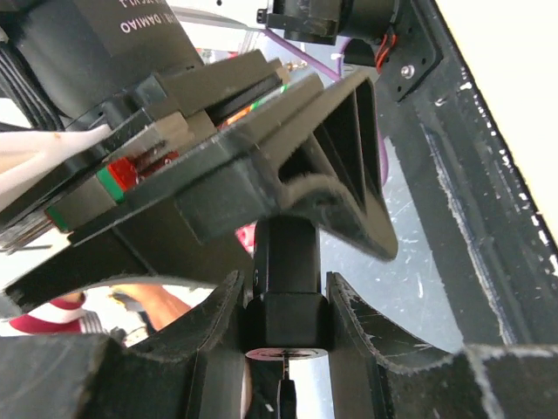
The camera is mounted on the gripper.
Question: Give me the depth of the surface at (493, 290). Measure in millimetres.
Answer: 312 mm

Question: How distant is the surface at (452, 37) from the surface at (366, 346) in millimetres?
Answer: 356 mm

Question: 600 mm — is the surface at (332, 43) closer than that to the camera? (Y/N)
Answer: Y

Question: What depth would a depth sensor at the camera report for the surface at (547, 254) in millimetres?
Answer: 270 mm

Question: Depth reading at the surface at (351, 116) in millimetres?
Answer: 132 mm

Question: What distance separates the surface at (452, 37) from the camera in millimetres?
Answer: 341 mm

